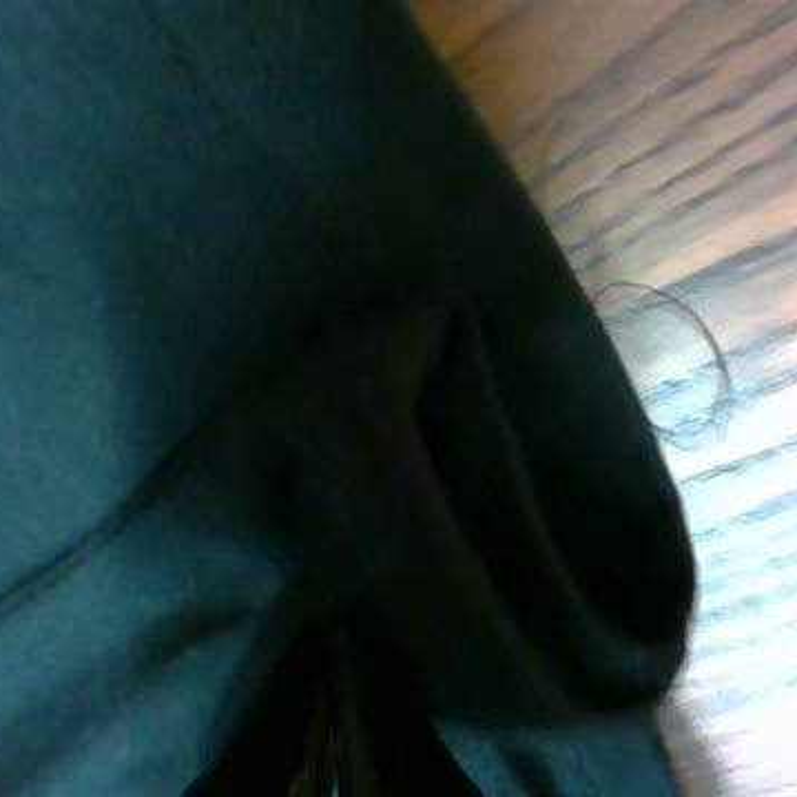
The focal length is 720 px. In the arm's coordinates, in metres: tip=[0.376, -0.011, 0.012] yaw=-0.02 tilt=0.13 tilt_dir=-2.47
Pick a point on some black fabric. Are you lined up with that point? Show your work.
Black fabric: pixel (105, 262)
Spot straight below the gripper: (341, 580)
Error right in the picture: about -0.031 m
Error up in the picture: about 0.046 m
Picture right, in the arm's axes = (cos(yaw), sin(yaw)) = (cos(-0.02), sin(-0.02)) = (1.000, -0.020)
Picture up, in the arm's axes = (-sin(yaw), cos(yaw)) = (0.020, 1.000)
Move = error right * picture right + error up * picture up = -0.031 * (1.000, -0.020) + 0.046 * (0.020, 1.000) = (-0.030, 0.047) m
Goal = tip + move = (0.376, -0.011) + (-0.030, 0.047) = (0.346, 0.036) m
Length of the move = sqrt((-0.030)^2 + 0.047^2) = 0.056 m
Lined up (within 0.02 m)? 0.056 >= 0.02, so no
